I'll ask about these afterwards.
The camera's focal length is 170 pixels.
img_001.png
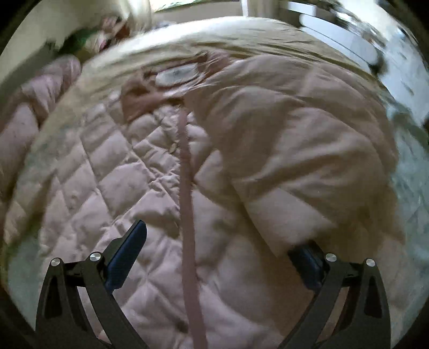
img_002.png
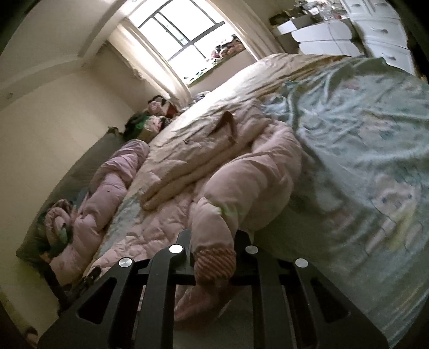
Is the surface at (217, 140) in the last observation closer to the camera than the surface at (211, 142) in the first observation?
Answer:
no
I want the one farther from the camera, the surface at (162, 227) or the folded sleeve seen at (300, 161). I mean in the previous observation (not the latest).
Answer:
surface at (162, 227)
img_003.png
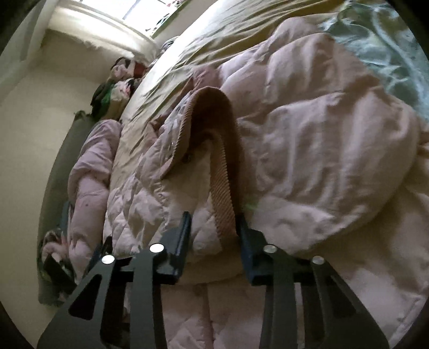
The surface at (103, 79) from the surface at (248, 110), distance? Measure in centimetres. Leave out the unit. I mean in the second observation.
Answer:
350.5
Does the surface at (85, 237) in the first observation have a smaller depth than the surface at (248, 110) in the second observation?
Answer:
yes
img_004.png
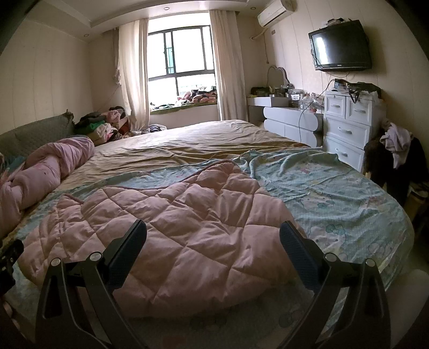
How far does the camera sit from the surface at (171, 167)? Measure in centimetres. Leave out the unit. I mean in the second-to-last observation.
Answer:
14.1
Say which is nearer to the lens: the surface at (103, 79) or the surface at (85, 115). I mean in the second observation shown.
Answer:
surface at (85, 115)
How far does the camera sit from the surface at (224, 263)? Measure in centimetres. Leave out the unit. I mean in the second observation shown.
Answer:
6.5
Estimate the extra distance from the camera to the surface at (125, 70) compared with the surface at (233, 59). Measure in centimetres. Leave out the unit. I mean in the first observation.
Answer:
10.2
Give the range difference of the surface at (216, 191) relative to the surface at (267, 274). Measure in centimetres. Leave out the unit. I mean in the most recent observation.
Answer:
14.3
